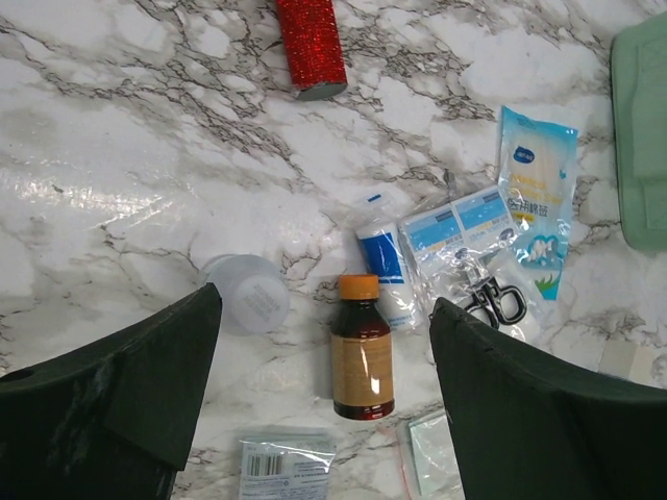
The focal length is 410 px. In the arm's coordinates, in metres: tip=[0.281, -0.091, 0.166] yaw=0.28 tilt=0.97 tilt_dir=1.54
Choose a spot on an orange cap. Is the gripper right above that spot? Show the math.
Orange cap: at (357, 286)
Where the gripper would land: (278, 297)
Gap right in the picture ≈ 0.075 m
Gap up in the picture ≈ 0.000 m
Picture right, in the arm's axes = (cos(yaw), sin(yaw)) = (cos(0.28), sin(0.28)) = (0.961, 0.276)
Picture up, in the arm's axes = (-sin(yaw), cos(yaw)) = (-0.276, 0.961)
Move = gap right × picture right + gap up × picture up = 0.075 × (0.961, 0.276) + 0.000 × (-0.276, 0.961) = (0.072, 0.021) m
Goal = tip + move = (0.281, -0.091) + (0.072, 0.021) = (0.353, -0.070) m
Length of the move = √(0.072² + 0.021²) = 0.075 m
Lined up (within 0.02 m)? 0.075 ≥ 0.02, so no
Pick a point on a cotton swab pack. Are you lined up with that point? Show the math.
Cotton swab pack: at (538, 150)
Where the gripper would land: (278, 297)
Gap right in the picture ≈ 0.273 m
Gap up in the picture ≈ 0.124 m
Picture right, in the arm's axes = (cos(yaw), sin(yaw)) = (cos(0.28), sin(0.28)) = (0.961, 0.276)
Picture up, in the arm's axes = (-sin(yaw), cos(yaw)) = (-0.276, 0.961)
Move = gap right × picture right + gap up × picture up = 0.273 × (0.961, 0.276) + 0.124 × (-0.276, 0.961) = (0.228, 0.195) m
Goal = tip + move = (0.281, -0.091) + (0.228, 0.195) = (0.509, 0.104) m
Length of the move = √(0.228² + 0.195²) = 0.300 m
Lined up (within 0.02 m)? 0.300 ≥ 0.02, so no
